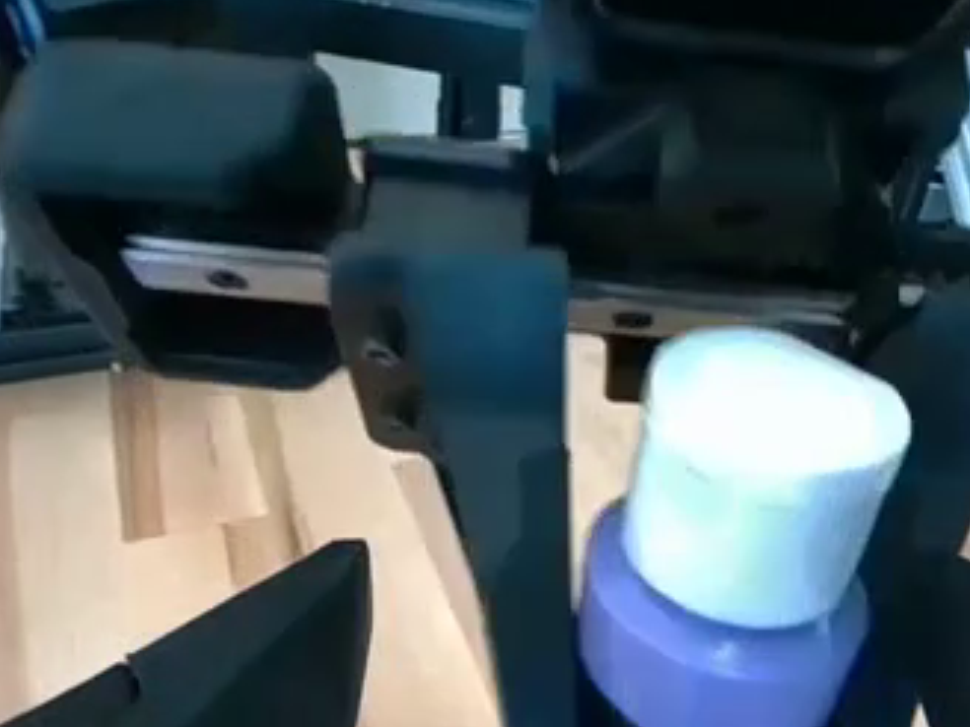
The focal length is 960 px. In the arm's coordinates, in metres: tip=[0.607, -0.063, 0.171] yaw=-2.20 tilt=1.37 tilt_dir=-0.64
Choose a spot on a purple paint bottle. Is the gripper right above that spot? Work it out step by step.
Purple paint bottle: at (699, 651)
Going straight down, the gripper lands at: (641, 583)
Gap right in the image: about 0.005 m
Gap up in the image: about -0.011 m
Image right, in the arm's axes = (cos(yaw), sin(yaw)) = (cos(-2.20), sin(-2.20)) = (-0.589, -0.808)
Image up, in the arm's axes = (-sin(yaw), cos(yaw)) = (0.808, -0.589)
Move = gap right * image right + gap up * image up = 0.005 * (-0.589, -0.808) + (-0.011) * (0.808, -0.589) = (-0.012, 0.002) m
Target = tip + move = (0.607, -0.063) + (-0.012, 0.002) = (0.595, -0.061) m
Distance to move = sqrt((-0.012)^2 + 0.002^2) = 0.012 m
Lined up (within 0.02 m)? 0.012 < 0.02, so yes
